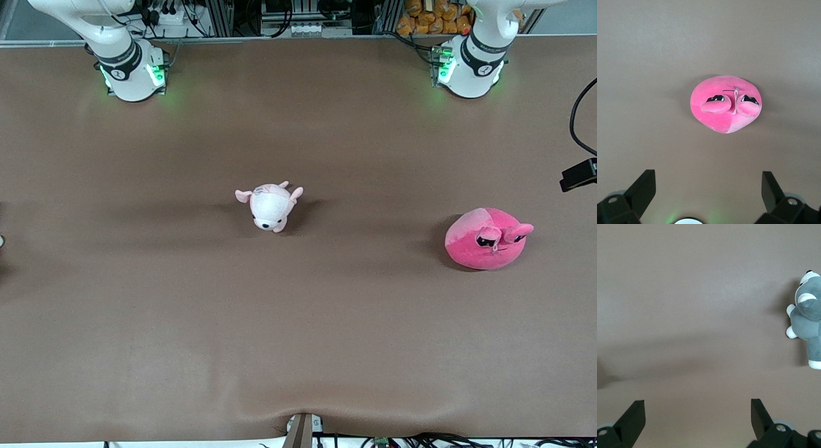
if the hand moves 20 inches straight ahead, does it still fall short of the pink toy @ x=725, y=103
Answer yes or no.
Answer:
No.
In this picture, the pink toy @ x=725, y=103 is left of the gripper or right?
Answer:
Right.
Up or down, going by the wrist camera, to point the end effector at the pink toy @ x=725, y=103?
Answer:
Up.
